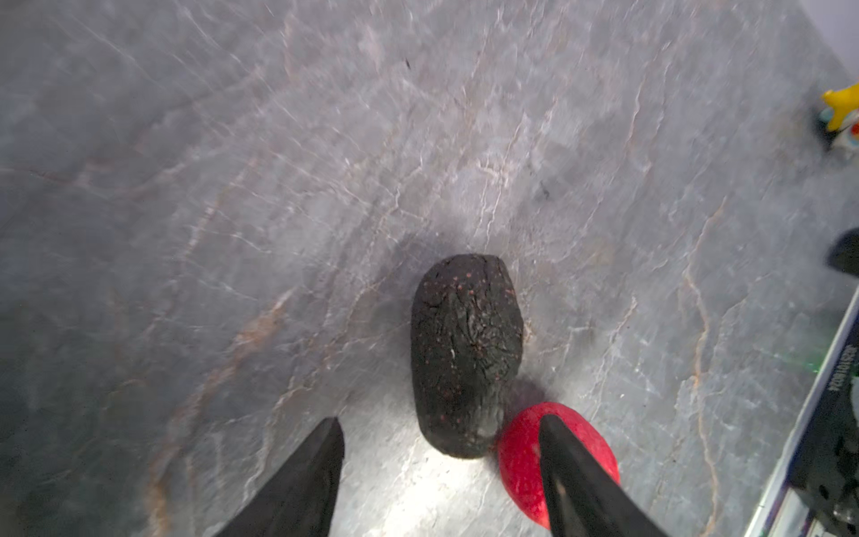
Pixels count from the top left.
Q: Still short of the blackish-green oval avocado near column 464, row 354 after the jaws advance 0.59 inches straight ahead?
Options: No | Yes
A: Yes
Q: Is the blackish-green oval avocado near column 464, row 354 positioned to the left or right of the gripper in this frame?
Options: left | right
A: right
